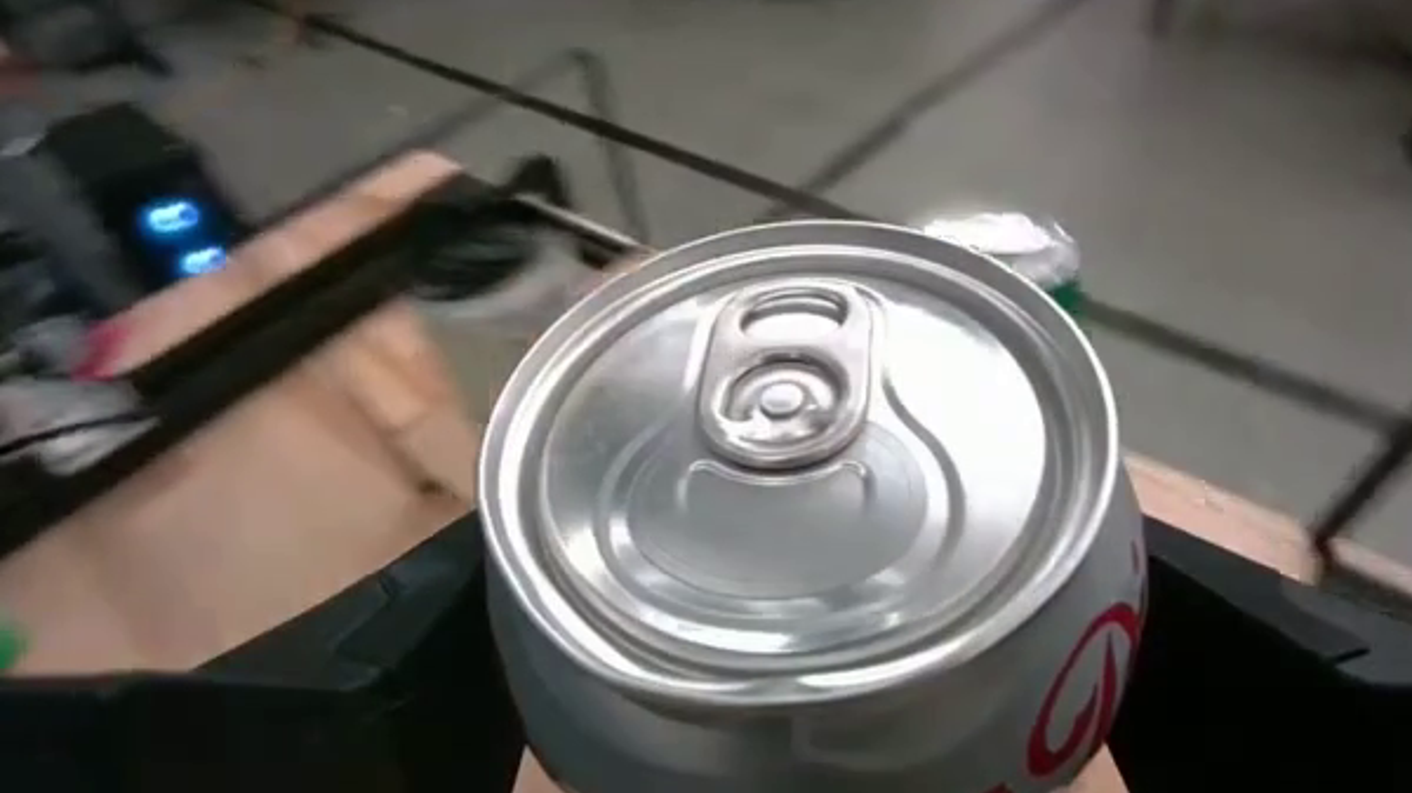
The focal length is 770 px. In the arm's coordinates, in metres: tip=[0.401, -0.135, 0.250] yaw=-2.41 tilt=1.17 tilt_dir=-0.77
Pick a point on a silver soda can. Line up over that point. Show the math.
Silver soda can: pixel (803, 443)
Going straight down, the gripper lands at: (823, 520)
Error right in the image ≈ 0.000 m
Error up in the image ≈ -0.016 m, after correcting for the viewing angle (in raw pixels, the point is above the landing spot)
Image right, in the arm's axes = (cos(yaw), sin(yaw)) = (cos(-2.41), sin(-2.41)) = (-0.744, -0.668)
Image up, in the arm's axes = (-sin(yaw), cos(yaw)) = (0.668, -0.744)
Move = error right · image right + error up · image up = 0.000 · (-0.744, -0.668) + (-0.016) · (0.668, -0.744) = (-0.011, 0.012) m
Target = tip + move = (0.401, -0.135) + (-0.011, 0.012) = (0.390, -0.123) m
Length of the move = √((-0.011)² + 0.012²) = 0.016 m
Already lined up (within 0.02 m)? 0.016 < 0.02, so yes
